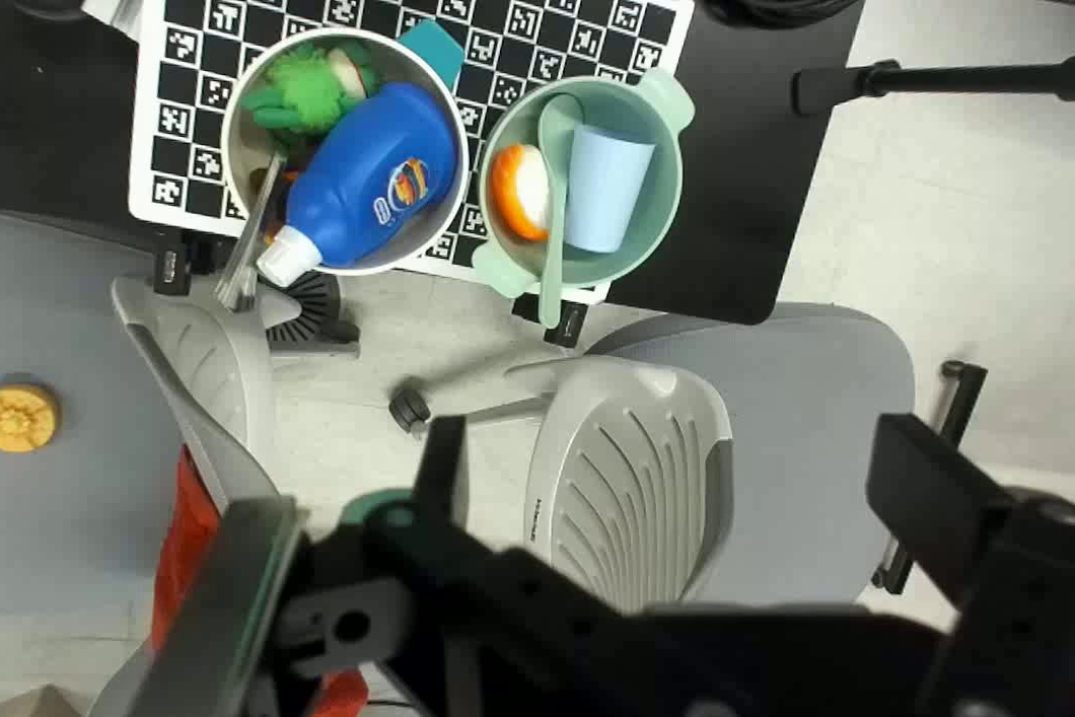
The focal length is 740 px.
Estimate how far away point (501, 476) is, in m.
1.46
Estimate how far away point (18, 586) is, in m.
0.85
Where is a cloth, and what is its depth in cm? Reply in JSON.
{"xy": [197, 520], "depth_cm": 49.0}
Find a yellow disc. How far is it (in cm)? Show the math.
Pixel: (16, 417)
Endpoints: (16, 385), (16, 452)
Span in pixels = 452 - 385 = 67 px
Physical span: about 7.4 cm
Distance from the camera = focal length * physical span / span in pixels = 740 * 7.4 / 67 = 81.7 cm
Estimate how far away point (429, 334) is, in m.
1.34
